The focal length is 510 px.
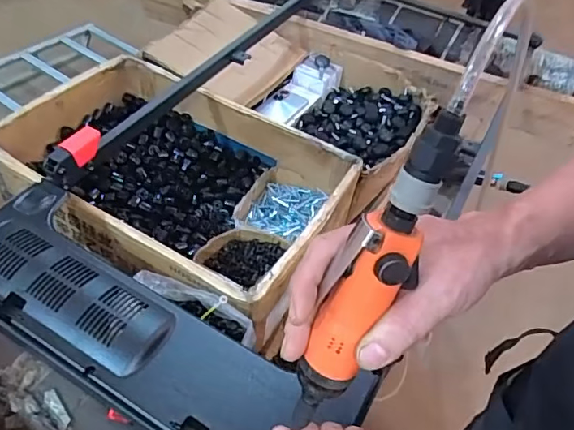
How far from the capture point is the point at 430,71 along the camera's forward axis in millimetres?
1088

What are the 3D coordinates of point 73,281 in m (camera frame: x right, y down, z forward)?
(-0.229, 0.071, 0.537)

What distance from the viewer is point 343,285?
12.57 inches

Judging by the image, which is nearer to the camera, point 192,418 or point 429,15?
point 192,418

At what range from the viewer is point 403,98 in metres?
1.077

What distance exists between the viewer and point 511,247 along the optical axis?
355mm

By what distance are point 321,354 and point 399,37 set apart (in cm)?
94.1

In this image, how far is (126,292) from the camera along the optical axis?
1.774 ft

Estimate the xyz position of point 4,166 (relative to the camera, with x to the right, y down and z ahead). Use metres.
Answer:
(-0.425, -0.073, 0.747)

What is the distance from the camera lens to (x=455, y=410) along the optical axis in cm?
123.8

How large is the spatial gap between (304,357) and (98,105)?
803 millimetres

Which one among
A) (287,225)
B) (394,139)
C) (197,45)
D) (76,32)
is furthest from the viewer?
(76,32)

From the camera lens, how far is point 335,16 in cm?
121.0

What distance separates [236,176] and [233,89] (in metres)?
0.219

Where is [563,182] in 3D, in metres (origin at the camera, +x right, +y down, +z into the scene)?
(0.209, -0.024, 0.397)

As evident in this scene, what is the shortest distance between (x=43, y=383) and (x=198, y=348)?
0.165 m

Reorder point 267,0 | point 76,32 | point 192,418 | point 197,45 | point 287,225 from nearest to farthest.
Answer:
point 192,418 < point 287,225 < point 197,45 < point 267,0 < point 76,32

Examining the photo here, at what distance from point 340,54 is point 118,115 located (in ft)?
1.662

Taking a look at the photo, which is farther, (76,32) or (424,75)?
(76,32)

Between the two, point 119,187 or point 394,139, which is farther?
point 394,139

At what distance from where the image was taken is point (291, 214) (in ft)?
2.932

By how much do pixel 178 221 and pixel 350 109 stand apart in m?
0.450

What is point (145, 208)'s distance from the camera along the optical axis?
2.863 feet
